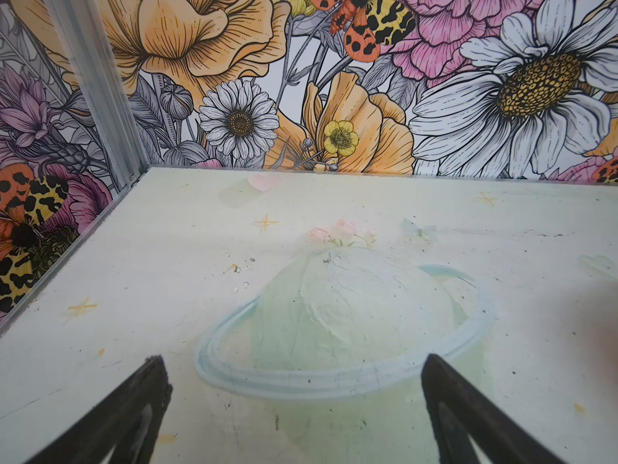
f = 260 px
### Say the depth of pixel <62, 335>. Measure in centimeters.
I'd say 21.1cm.

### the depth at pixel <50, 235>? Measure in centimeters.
Roughly 31.0cm from the viewpoint.

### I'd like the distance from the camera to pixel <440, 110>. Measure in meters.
About 0.410m.

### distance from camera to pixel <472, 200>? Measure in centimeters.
39.6cm from the camera.

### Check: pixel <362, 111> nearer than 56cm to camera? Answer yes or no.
Yes

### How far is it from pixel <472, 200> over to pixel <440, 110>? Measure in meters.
It comes to 0.140m.

